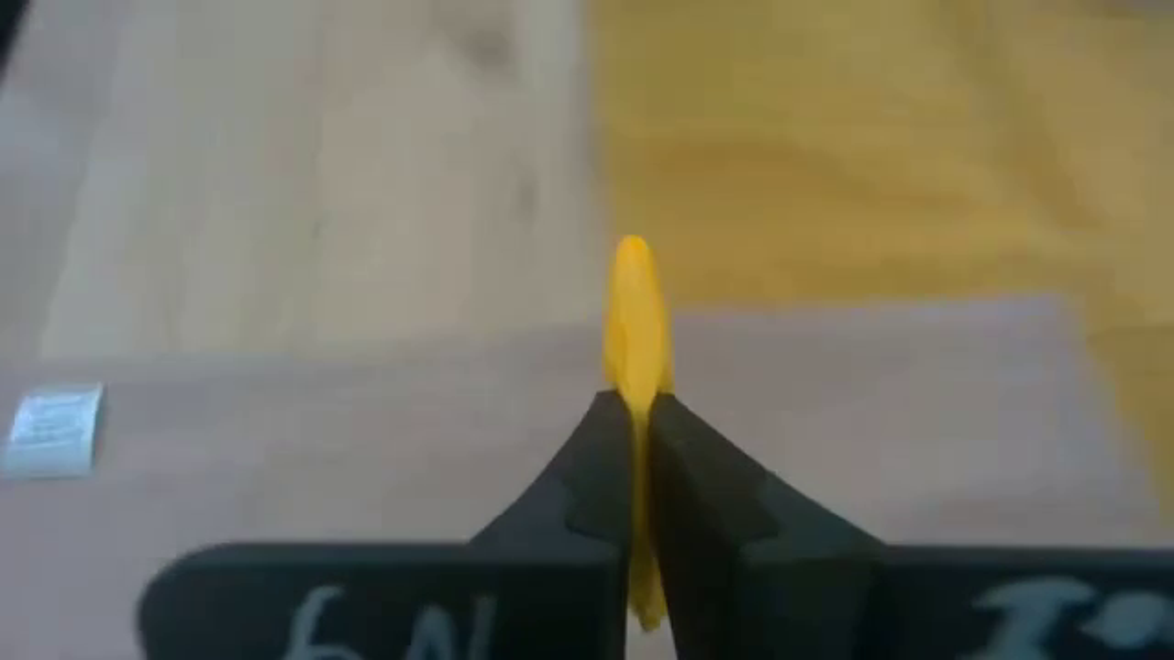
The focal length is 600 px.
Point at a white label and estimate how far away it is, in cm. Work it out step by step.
Location: (52, 420)
Edge pixels: (52, 385), (52, 477)
Span in the image = 477 - 385 = 92 px
Actual span ≈ 3.2 cm
Depth = focal length · actual span / span in the image = 600 · 3.2 / 92 = 20.9 cm
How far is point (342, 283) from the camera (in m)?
0.230
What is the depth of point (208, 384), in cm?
20.8
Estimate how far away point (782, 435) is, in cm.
21.9
